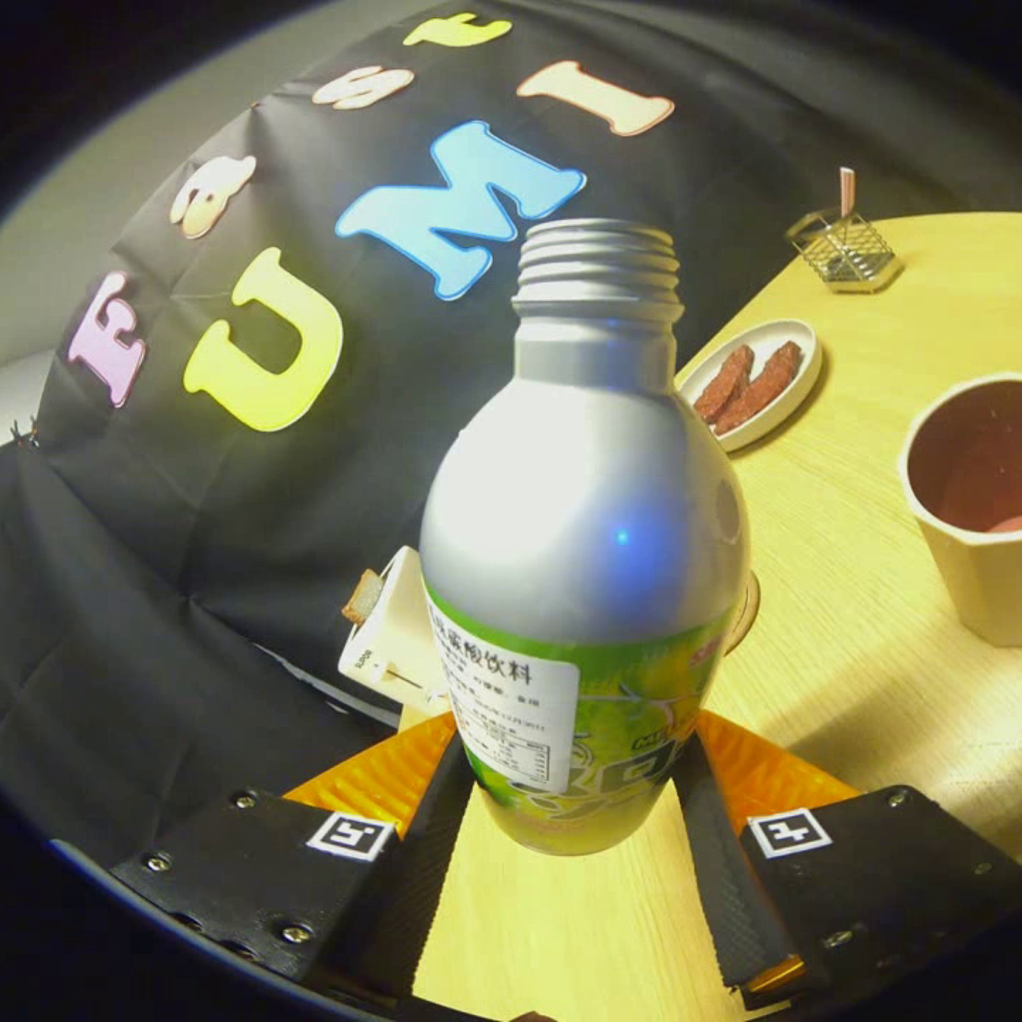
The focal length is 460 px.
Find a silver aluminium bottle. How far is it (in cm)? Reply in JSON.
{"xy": [584, 525], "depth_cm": 6.8}
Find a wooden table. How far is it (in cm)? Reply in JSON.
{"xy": [903, 682], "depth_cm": 18.7}
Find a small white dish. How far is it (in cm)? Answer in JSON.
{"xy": [775, 405], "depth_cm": 39.5}
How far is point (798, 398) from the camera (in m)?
0.396
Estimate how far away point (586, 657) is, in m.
0.073
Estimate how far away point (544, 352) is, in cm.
7.3
